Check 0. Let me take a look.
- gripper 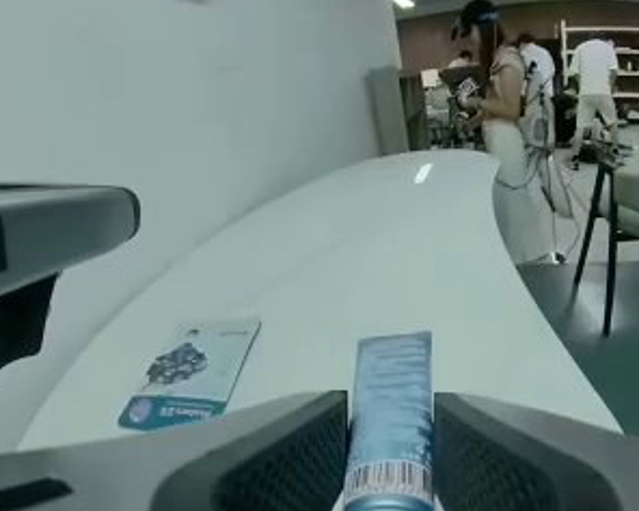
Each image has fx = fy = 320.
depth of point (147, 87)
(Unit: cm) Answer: 51.1
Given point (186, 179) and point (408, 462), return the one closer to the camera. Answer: point (408, 462)
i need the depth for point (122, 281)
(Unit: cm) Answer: 50.2
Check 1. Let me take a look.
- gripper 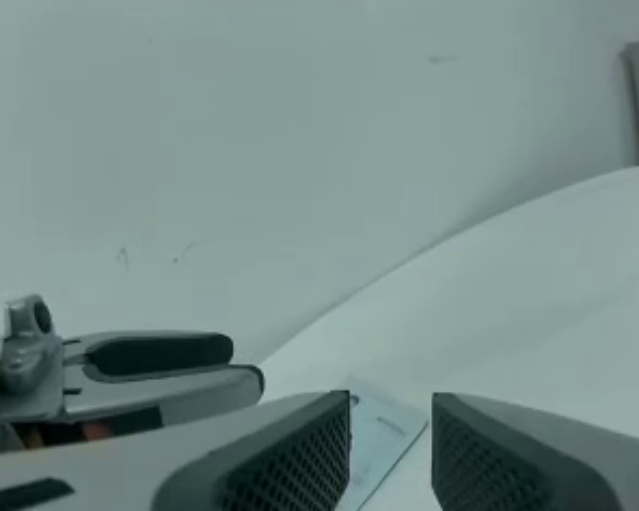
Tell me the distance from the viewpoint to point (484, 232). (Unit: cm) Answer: 53.4
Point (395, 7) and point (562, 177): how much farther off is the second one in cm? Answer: 23.2
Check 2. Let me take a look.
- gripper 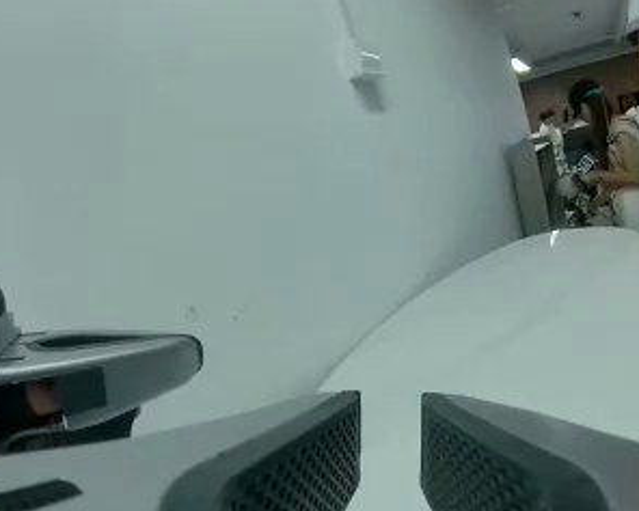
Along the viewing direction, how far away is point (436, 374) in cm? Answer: 55.5
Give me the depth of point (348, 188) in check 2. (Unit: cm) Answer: 74.1
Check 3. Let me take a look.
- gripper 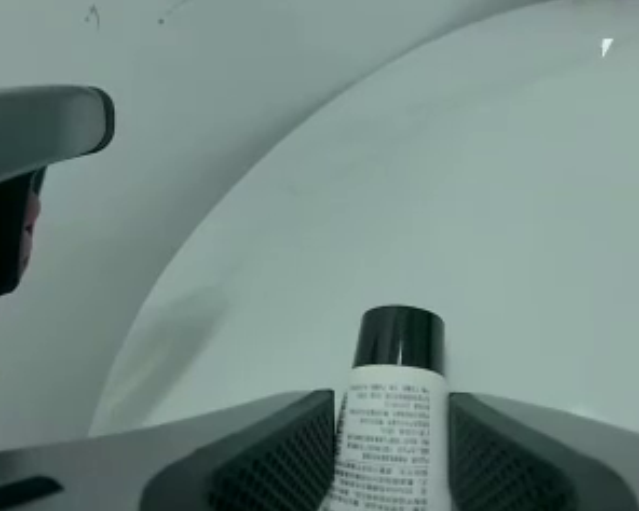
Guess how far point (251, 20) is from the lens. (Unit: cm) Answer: 37.2
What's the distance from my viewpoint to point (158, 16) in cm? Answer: 31.2
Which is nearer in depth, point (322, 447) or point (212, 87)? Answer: point (322, 447)
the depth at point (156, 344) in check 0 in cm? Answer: 38.6
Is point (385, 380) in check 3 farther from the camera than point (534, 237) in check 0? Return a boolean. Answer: False
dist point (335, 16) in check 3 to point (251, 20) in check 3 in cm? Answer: 14.3
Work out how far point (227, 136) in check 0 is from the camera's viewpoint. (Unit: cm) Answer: 69.0
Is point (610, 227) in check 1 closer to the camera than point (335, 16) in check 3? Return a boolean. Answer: True
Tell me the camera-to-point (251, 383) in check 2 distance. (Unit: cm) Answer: 56.1
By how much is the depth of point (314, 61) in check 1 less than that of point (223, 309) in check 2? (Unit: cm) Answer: 11.5
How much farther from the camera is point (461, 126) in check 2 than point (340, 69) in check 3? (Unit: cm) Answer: 69.7
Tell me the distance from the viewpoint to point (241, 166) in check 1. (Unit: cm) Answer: 43.2
